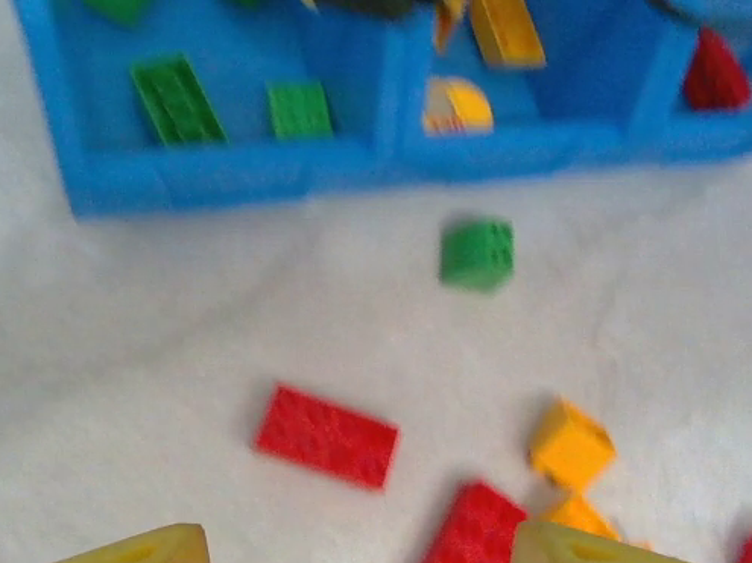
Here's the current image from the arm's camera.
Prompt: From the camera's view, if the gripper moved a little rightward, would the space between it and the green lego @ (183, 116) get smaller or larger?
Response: larger

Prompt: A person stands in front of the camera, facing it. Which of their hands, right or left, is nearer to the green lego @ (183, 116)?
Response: right

